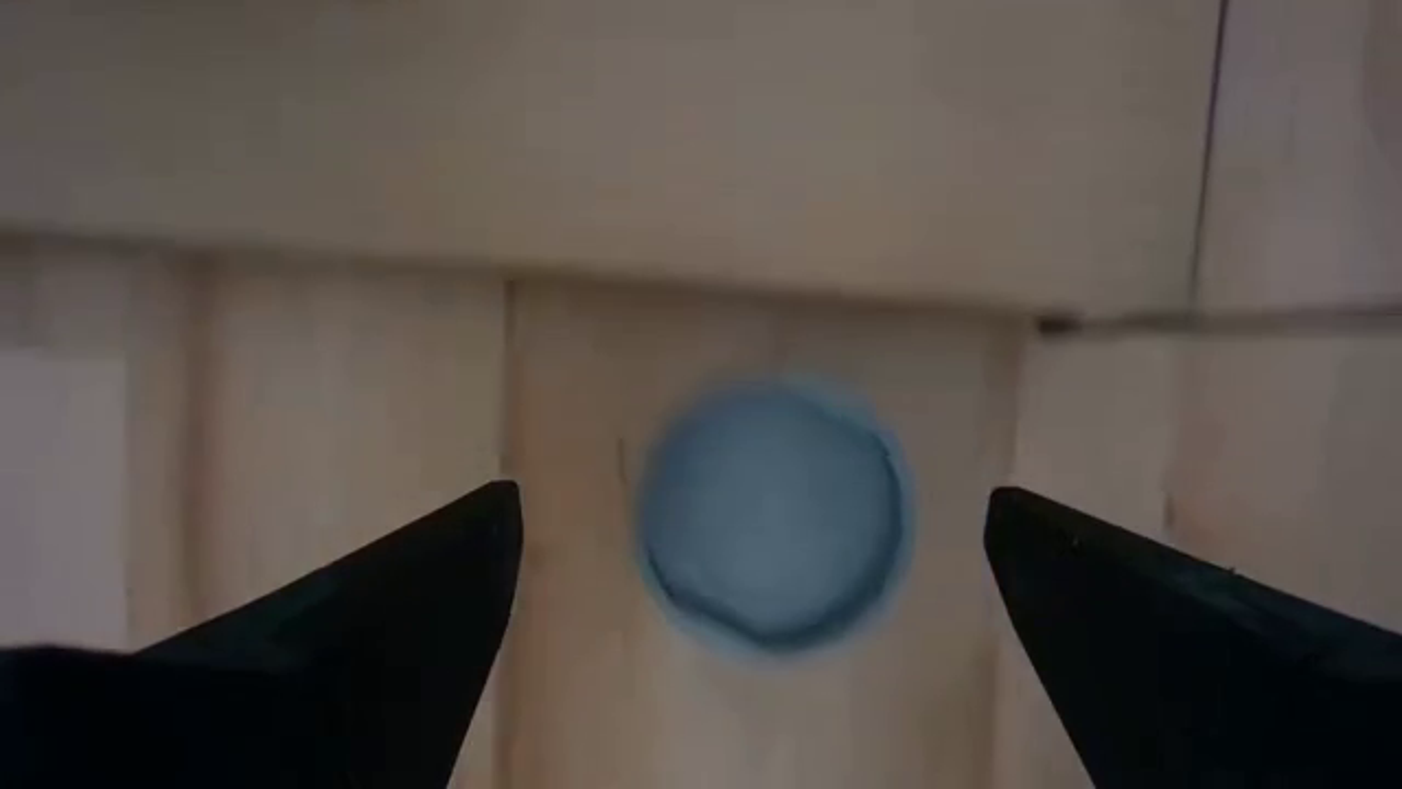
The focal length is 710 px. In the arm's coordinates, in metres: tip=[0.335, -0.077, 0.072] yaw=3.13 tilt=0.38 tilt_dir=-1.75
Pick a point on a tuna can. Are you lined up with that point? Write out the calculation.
Tuna can: at (772, 516)
Going straight down, the gripper lands at: (732, 488)
Error right in the image ~ 0.009 m
Error up in the image ~ -0.007 m
Image right, in the arm's axes = (cos(yaw), sin(yaw)) = (cos(3.13), sin(3.13)) = (-1.000, 0.012)
Image up, in the arm's axes = (-sin(yaw), cos(yaw)) = (-0.012, -1.000)
Move = error right * image right + error up * image up = 0.009 * (-1.000, 0.012) + (-0.007) * (-0.012, -1.000) = (-0.009, 0.007) m
Goal = tip + move = (0.335, -0.077) + (-0.009, 0.007) = (0.326, -0.070) m
Length of the move = sqrt((-0.009)**2 + 0.007**2) = 0.011 m
Lined up (within 0.02 m)? 0.011 < 0.02, so yes
